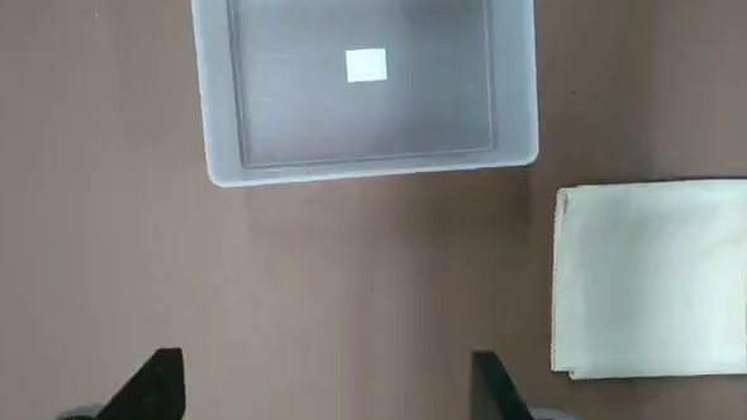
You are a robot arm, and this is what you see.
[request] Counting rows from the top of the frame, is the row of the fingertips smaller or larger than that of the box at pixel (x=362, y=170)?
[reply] Larger.
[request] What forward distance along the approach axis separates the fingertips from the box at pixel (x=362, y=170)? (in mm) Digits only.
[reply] 342
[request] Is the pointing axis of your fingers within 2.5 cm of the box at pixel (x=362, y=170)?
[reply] No.
